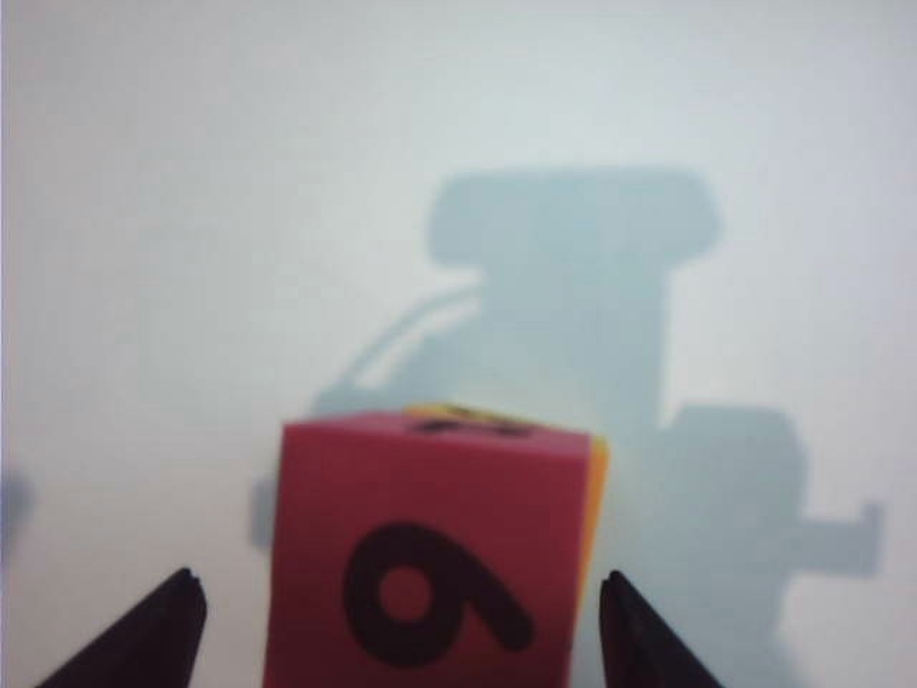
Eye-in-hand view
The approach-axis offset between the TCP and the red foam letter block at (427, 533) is 5 mm.
